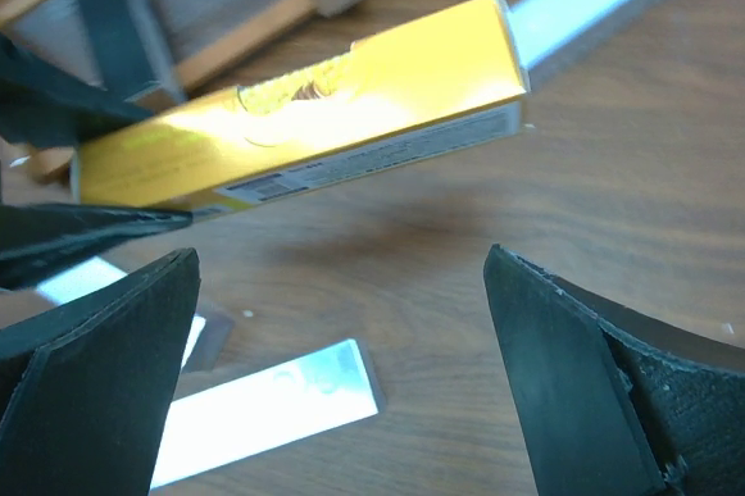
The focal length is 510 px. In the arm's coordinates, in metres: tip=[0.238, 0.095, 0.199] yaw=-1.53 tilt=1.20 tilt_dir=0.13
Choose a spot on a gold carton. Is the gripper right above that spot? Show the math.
Gold carton: pixel (432, 86)
Where the gripper would land: (409, 313)
Error right in the picture ~ 0.030 m
Error up in the picture ~ 0.061 m
Picture right, in the arm's axes = (cos(yaw), sin(yaw)) = (cos(-1.53), sin(-1.53)) = (0.041, -0.999)
Picture up, in the arm's axes = (-sin(yaw), cos(yaw)) = (0.999, 0.041)
Move = error right * picture right + error up * picture up = 0.030 * (0.041, -0.999) + 0.061 * (0.999, 0.041) = (0.062, -0.027) m
New position = tip + move = (0.238, 0.095) + (0.062, -0.027) = (0.300, 0.068) m
Length of the move = sqrt(0.062**2 + (-0.027)**2) = 0.068 m
Lined up (within 0.02 m)? 0.068 >= 0.02, so no
